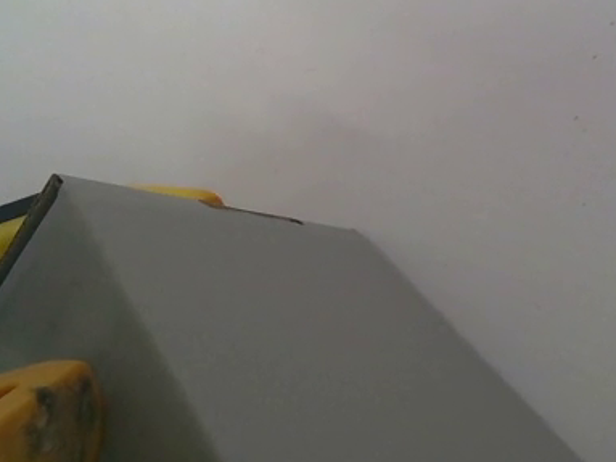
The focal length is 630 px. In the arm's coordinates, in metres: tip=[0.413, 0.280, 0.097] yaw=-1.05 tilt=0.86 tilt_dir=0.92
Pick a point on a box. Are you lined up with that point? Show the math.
Box: pixel (299, 377)
Spot straight below the gripper: (533, 391)
Offset right in the image ≈ -0.022 m
Offset up in the image ≈ 0.004 m
Image right, in the arm's axes = (cos(yaw), sin(yaw)) = (cos(-1.05), sin(-1.05)) = (0.498, -0.867)
Image up, in the arm's axes = (-sin(yaw), cos(yaw)) = (0.867, 0.498)
Move = offset right × image right + offset up × image up = -0.022 × (0.498, -0.867) + 0.004 × (0.867, 0.498) = (-0.007, 0.021) m
Target = tip + move = (0.413, 0.280) + (-0.007, 0.021) = (0.406, 0.301) m
Distance to move = √((-0.007)² + 0.021²) = 0.022 m
Lined up (within 0.02 m)? 0.022 ≥ 0.02, so no
